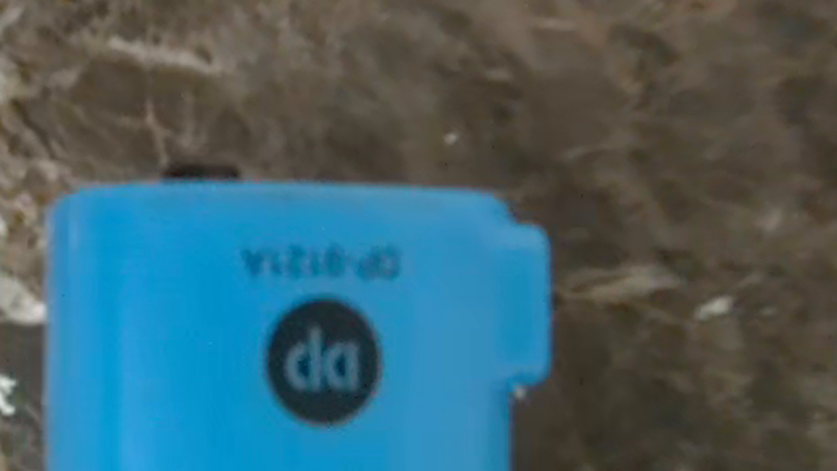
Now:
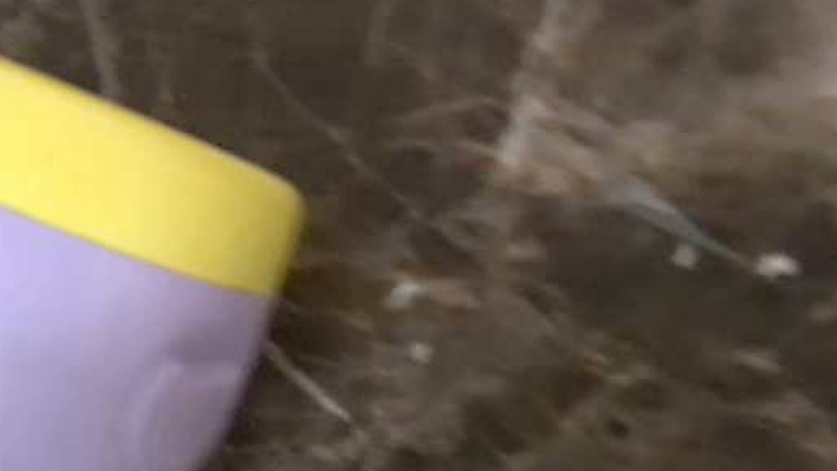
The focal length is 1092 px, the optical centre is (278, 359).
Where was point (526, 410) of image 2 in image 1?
out of view
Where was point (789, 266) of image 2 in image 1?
out of view
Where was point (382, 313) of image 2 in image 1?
out of view
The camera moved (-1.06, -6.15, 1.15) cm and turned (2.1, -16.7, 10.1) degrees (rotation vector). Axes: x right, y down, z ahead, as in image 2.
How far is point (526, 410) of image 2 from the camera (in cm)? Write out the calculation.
Match in image 1: out of view, so can't triangulate
Estimated depth ~ 12.4 cm
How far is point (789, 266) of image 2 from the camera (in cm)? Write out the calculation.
Match in image 1: out of view, so can't triangulate
Estimated depth ~ 11.7 cm
